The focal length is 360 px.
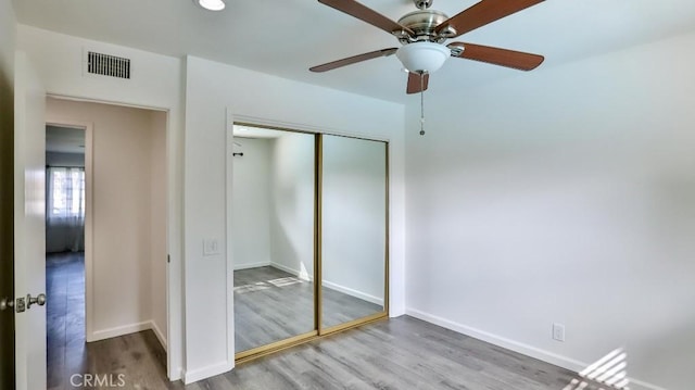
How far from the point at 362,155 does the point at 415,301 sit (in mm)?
1791

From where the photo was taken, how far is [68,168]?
9.47 metres

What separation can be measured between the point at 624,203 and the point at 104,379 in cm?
412

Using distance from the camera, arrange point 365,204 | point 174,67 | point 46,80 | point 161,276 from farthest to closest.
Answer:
point 365,204, point 161,276, point 174,67, point 46,80

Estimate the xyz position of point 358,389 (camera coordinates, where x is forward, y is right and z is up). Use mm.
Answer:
(2611, 83, -1423)

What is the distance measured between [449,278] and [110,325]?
11.4ft

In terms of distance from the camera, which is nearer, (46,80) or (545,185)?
(46,80)

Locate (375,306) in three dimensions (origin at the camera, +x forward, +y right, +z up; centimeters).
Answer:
(415, 32, -130)

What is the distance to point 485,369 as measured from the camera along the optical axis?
2904 mm

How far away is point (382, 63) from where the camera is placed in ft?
9.21

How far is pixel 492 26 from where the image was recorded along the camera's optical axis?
217 centimetres

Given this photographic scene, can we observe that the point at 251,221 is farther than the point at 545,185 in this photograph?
Yes

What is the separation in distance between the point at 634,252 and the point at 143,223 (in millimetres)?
4426

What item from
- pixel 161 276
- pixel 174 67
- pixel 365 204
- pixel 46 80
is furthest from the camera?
pixel 365 204

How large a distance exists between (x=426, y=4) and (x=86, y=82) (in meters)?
2.23

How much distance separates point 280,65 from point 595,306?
10.2 ft

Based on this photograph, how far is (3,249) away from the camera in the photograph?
1846 millimetres

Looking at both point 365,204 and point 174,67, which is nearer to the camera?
point 174,67

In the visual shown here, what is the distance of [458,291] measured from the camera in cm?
368

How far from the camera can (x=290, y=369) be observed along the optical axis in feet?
9.56

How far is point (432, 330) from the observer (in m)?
3.72

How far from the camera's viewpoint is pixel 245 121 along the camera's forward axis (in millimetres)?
3018

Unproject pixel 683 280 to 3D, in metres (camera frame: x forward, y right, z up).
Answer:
(2.37, 2.23, -0.57)
